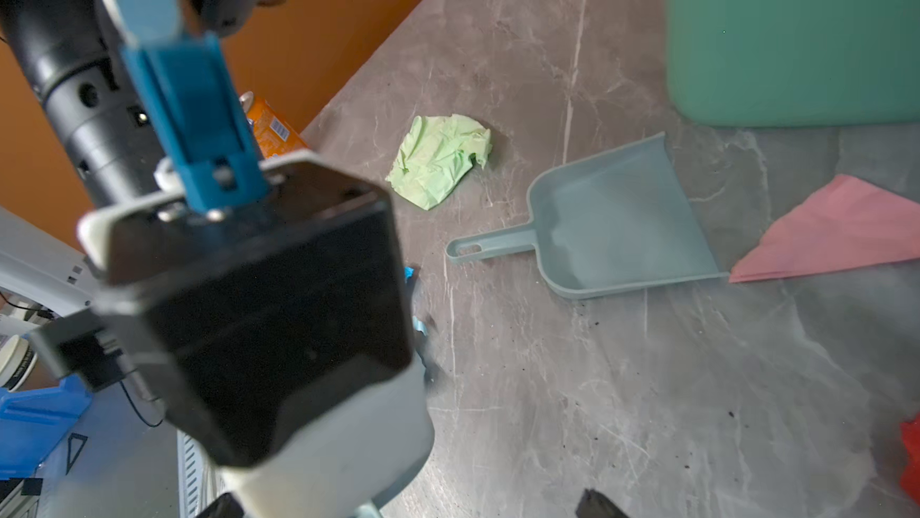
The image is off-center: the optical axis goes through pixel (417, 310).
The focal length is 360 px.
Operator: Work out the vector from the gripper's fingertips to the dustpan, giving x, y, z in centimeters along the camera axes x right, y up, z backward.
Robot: (17.6, 11.7, -19.7)
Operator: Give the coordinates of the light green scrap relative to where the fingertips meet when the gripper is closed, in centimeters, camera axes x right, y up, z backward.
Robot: (3.5, 20.8, -31.2)
